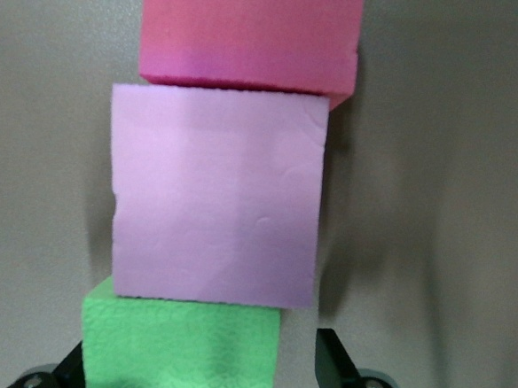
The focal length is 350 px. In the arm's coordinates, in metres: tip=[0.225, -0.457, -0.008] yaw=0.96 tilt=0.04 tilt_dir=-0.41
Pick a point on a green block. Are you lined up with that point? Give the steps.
Green block: pixel (182, 363)
Spot straight below the gripper: (215, 344)
Offset right in the picture ≈ -0.006 m
Offset up in the picture ≈ 0.025 m, ignoring height (the point only appears below the landing spot because of the viewpoint)
Picture right, in the arm's axes = (cos(yaw), sin(yaw)) = (cos(0.96), sin(0.96)) = (0.574, 0.819)
Picture up, in the arm's axes = (-sin(yaw), cos(yaw)) = (-0.819, 0.574)
Move = offset right × picture right + offset up × picture up = -0.006 × (0.574, 0.819) + 0.025 × (-0.819, 0.574) = (-0.024, 0.009) m
Target = tip + move = (0.225, -0.457) + (-0.024, 0.009) = (0.201, -0.448) m
Length of the move = √((-0.024)² + 0.009²) = 0.026 m
Lined up (within 0.02 m)? 0.026 ≥ 0.02, so no
